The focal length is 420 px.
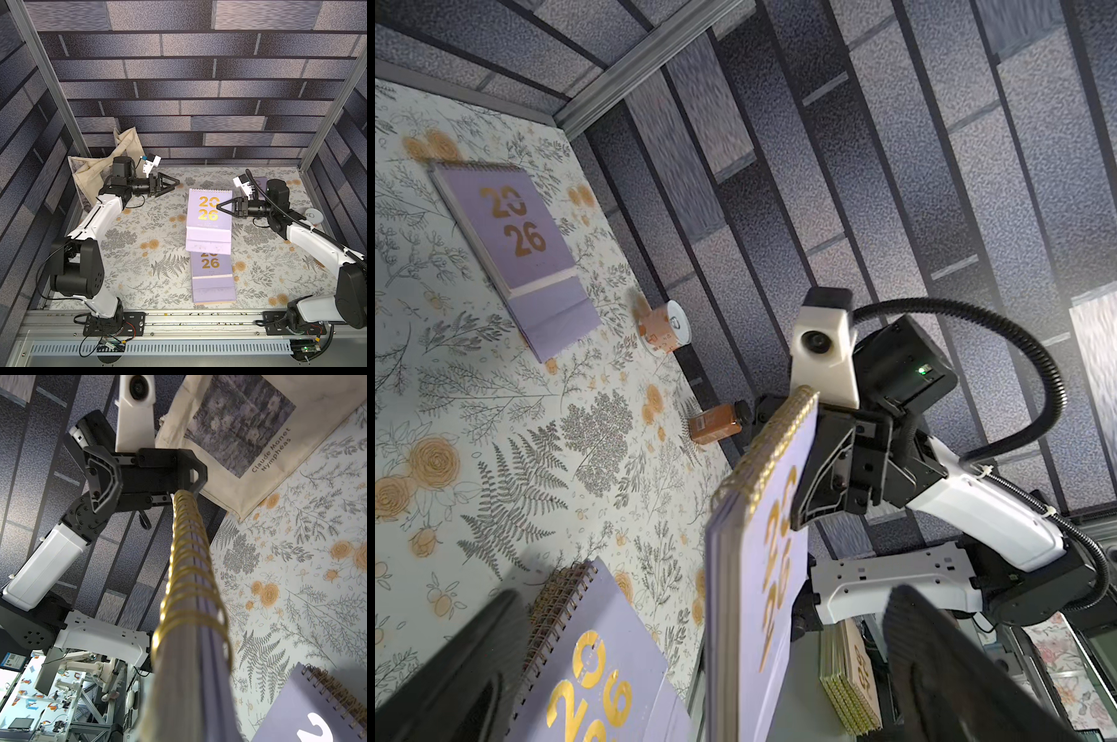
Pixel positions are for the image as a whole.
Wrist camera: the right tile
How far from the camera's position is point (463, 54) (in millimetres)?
474

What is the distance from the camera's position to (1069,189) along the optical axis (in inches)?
26.26

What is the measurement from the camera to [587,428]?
48.7 cm

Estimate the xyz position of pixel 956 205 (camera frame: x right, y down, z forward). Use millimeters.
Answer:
(326, -245, 695)

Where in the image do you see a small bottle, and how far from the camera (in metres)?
(714, 419), 0.718 metres

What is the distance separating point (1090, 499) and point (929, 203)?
22.85 inches

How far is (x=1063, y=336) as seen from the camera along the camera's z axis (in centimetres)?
73.5

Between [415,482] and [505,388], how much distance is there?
123mm

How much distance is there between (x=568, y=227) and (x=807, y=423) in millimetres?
515

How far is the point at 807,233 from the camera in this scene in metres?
0.740

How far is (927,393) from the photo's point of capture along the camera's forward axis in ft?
1.235

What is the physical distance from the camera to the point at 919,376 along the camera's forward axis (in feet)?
1.181

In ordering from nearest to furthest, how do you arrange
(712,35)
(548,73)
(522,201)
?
(522,201), (548,73), (712,35)

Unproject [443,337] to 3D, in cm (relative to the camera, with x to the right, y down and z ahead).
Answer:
(-27.3, -2.8, 34.8)

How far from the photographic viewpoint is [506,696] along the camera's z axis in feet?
0.262

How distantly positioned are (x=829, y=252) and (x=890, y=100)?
0.226m

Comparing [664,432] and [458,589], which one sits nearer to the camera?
[458,589]
